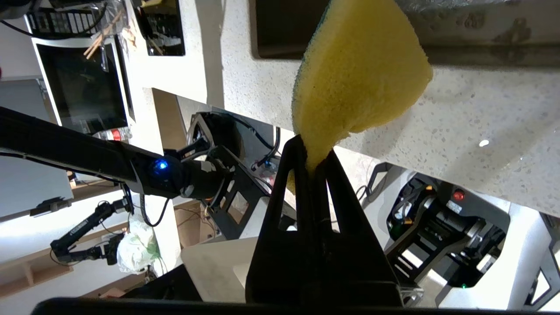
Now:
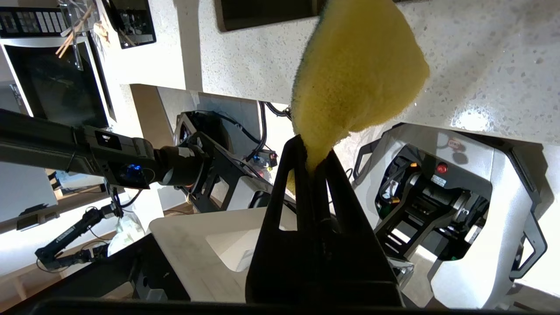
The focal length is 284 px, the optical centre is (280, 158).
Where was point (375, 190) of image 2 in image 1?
[387, 209]
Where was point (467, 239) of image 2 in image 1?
[479, 267]
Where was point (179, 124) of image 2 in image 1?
[193, 123]
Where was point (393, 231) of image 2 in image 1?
[404, 253]
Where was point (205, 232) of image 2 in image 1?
[232, 263]
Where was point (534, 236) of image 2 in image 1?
[551, 273]
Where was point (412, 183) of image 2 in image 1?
[426, 205]
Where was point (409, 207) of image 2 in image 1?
[422, 230]
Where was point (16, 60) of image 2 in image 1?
[45, 58]
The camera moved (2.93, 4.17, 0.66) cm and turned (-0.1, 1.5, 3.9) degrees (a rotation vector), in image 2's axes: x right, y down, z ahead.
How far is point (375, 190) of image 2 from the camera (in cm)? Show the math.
In image 1: (387, 209)
Lens distortion: small
With the camera's turn undone = (387, 209) rotated by (0.1, -1.5, -3.9) degrees = (382, 201)
Parallax in y = 201 - 190 = 11 px
Pixels from centre = 201 - 158 = 43 px
Depth = (focal length * move down - pixels from centre * move ahead) / parallax = (284 * 4.17 - 43 * 0.66) / 11 = (1184.28 - 28.38) / 11 = 1155.9 / 11 = 105.1 cm
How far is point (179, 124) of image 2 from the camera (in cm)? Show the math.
In image 1: (193, 123)
Lens distortion: small
With the camera's turn undone = (193, 123) rotated by (0.1, -1.5, -3.9) degrees = (183, 129)
Parallax in y = 129 - 124 = 5 px, too small to triangulate
Depth: about 239.7 cm
